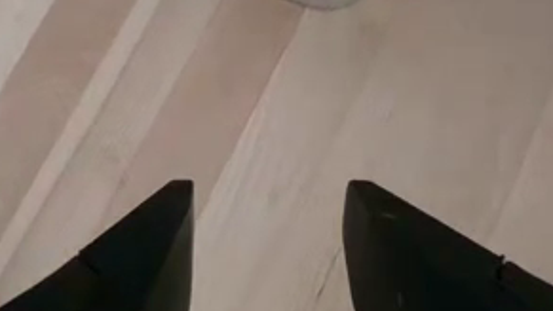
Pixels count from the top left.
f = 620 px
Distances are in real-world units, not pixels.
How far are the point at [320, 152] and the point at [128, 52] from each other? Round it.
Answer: I get 13 cm.
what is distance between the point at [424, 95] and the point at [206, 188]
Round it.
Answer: That's roughly 13 cm.
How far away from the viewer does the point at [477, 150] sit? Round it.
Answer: Close to 34 cm.
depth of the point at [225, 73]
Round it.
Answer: The point at [225, 73] sits about 35 cm away.
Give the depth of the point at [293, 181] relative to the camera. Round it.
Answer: That's 34 cm.
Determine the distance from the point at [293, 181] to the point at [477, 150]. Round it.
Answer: It's about 10 cm.
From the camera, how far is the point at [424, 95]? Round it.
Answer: The camera is 35 cm from the point at [424, 95].
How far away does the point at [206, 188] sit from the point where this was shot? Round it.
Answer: Close to 34 cm.
